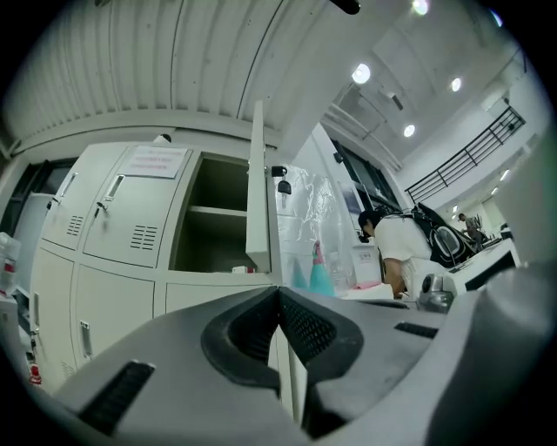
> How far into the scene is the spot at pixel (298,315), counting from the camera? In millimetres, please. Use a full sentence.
The depth of the spot at pixel (298,315) is 74 millimetres.
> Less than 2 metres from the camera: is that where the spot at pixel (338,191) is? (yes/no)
yes
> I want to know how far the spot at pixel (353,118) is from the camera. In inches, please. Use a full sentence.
The distance between the lens and the spot at pixel (353,118) is 119.2 inches.
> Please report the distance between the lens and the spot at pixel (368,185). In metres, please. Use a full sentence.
From where the picture was taken, the spot at pixel (368,185) is about 3.284 metres away.
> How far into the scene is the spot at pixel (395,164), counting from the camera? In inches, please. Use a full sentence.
The spot at pixel (395,164) has a depth from the camera of 181.9 inches.
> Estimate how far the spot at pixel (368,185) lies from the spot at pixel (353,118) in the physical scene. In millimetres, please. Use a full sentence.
The distance from the spot at pixel (353,118) to the spot at pixel (368,185) is 2116 millimetres.
